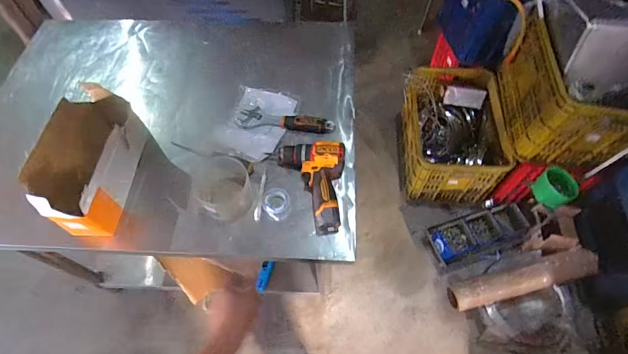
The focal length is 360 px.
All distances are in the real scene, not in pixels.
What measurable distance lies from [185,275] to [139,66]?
0.711 m

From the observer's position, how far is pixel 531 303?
124.4 centimetres

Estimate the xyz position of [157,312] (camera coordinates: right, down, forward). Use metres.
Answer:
(-0.604, 0.523, 1.391)

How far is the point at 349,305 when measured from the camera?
1.396 metres

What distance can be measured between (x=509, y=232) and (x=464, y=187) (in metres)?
0.237

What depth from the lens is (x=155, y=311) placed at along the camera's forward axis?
4.568 feet

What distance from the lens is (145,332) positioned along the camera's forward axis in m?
1.378

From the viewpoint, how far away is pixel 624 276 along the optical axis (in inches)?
46.87

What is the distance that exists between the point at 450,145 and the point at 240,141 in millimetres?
1038

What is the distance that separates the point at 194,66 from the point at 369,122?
90.3cm

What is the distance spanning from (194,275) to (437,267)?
0.922 meters

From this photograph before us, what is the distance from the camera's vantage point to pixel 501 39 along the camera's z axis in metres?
1.421

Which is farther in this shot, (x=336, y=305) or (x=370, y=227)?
(x=370, y=227)

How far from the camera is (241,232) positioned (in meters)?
0.808

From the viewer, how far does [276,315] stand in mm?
1339

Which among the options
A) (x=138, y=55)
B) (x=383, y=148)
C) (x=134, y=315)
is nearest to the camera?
(x=138, y=55)

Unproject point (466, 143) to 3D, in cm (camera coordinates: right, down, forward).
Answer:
(65.9, -14.3, 155.2)

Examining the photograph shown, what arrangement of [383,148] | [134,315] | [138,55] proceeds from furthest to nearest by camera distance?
[383,148], [134,315], [138,55]

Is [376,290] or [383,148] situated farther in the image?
[383,148]

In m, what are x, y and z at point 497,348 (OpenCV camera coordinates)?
(0.638, 0.593, 1.248)

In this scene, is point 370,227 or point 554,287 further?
point 370,227

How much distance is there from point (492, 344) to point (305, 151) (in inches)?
39.88

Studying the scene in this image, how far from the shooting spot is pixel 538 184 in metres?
1.232
